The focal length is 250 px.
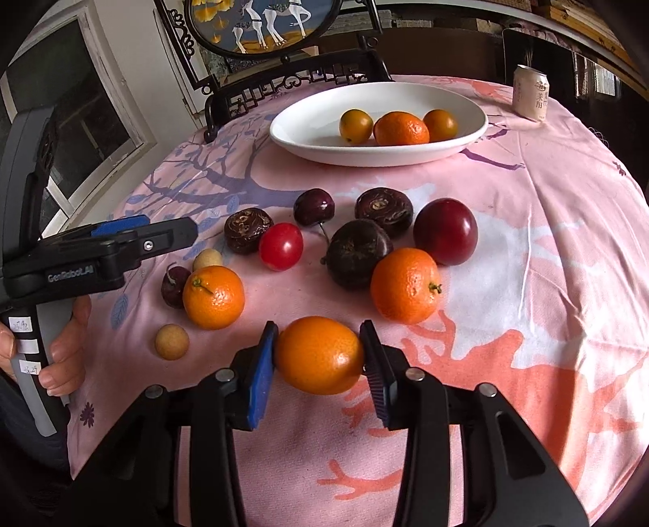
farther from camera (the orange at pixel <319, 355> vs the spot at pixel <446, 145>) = the spot at pixel <446, 145>
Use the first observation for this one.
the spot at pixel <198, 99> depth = 1093 millimetres
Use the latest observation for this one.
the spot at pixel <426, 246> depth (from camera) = 134 millimetres
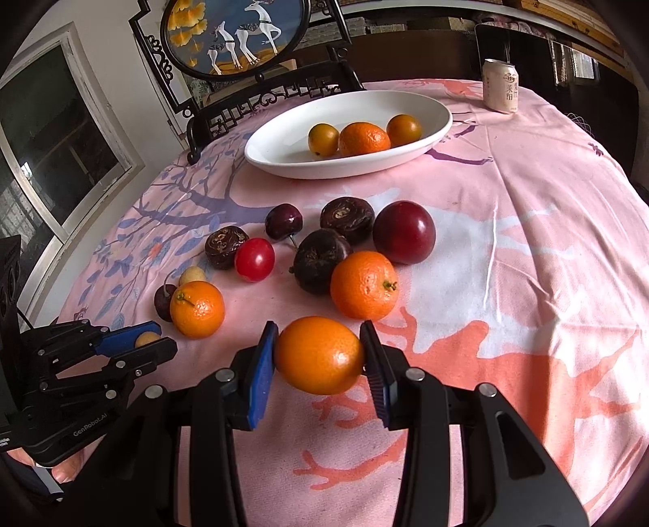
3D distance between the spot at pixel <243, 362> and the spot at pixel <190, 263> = 170 millimetres
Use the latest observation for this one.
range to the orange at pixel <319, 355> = 95 millimetres
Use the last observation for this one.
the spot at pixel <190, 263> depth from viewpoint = 220 millimetres
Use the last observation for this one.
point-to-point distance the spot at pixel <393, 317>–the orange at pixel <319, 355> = 58 millimetres
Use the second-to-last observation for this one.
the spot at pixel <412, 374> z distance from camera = 74 millimetres
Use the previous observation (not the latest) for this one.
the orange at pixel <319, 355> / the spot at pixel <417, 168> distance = 181 millimetres
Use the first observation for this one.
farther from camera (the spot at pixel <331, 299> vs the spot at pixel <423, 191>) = the spot at pixel <423, 191>
